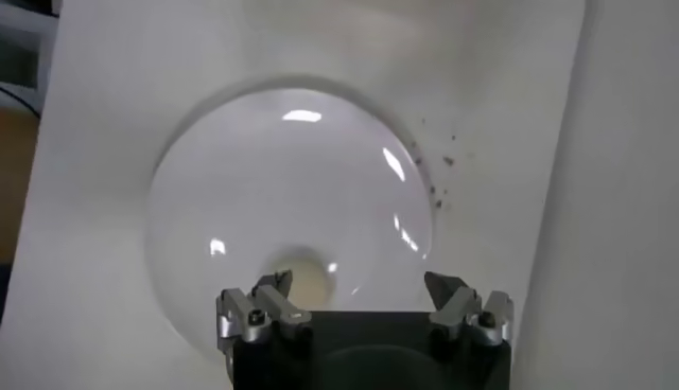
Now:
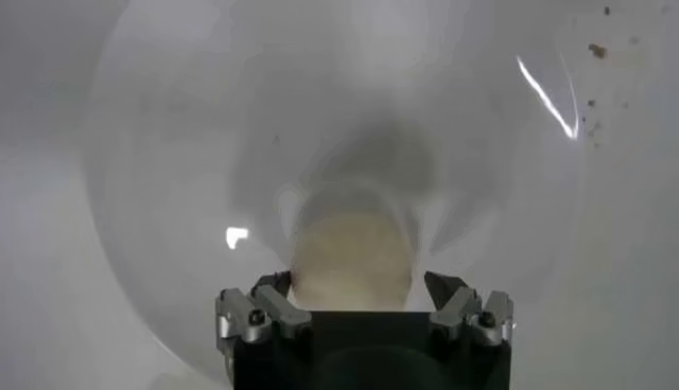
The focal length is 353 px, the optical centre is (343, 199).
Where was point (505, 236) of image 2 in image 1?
[392, 273]
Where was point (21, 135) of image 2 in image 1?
[99, 216]
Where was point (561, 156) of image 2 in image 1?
[423, 226]
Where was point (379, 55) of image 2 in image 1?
[313, 168]
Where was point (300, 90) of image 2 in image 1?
[266, 188]
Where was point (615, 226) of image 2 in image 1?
[464, 265]
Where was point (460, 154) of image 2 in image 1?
[363, 224]
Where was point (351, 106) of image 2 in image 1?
[297, 197]
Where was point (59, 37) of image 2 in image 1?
[124, 159]
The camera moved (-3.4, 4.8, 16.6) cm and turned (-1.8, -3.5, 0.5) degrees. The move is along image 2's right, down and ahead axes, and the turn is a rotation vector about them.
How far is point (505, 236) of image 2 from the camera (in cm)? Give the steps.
In image 1: (392, 273)
Lens distortion: small
Corrected for the turn = (392, 273) rotated by (1.8, 3.5, -0.5) degrees = (414, 262)
Parallax in x = 414 - 505 = -91 px
Pixels from centre = 414 - 343 = 71 px
Depth = (focal length × move right - pixels from centre × move ahead) / parallax = (353 × (-3.4) - 71 × 16.6) / (-91) = (-1200.2 - 1178.6) / (-91) = -2378.8 / (-91) = 26.1 cm
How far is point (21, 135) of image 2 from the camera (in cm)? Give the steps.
In image 1: (99, 216)
Lens distortion: small
Corrected for the turn = (99, 216) rotated by (1.8, 3.5, -0.5) degrees = (130, 206)
Parallax in x = 130 - 21 = 109 px
Pixels from centre = 130 - 343 = -213 px
Depth = (focal length × move right - pixels from centre × move ahead) / parallax = (353 × (-3.4) - (-213) × 16.6) / 109 = (-1200.2 - (-3535.8)) / 109 = 2335.6 / 109 = 21.4 cm
